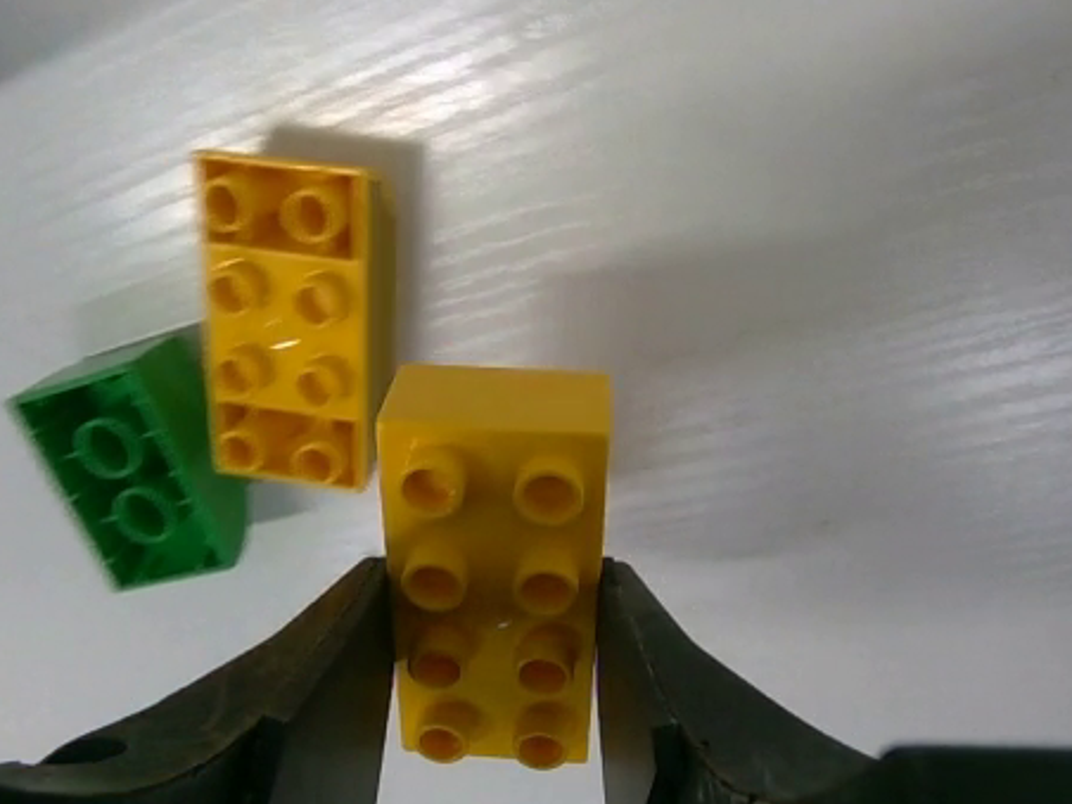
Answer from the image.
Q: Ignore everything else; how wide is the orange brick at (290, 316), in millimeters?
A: 35mm
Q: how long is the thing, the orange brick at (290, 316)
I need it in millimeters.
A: 62mm
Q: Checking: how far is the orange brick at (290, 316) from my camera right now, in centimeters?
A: 17.2cm
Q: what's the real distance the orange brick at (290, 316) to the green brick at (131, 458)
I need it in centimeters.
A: 5.1cm
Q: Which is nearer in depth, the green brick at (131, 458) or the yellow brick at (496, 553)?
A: the yellow brick
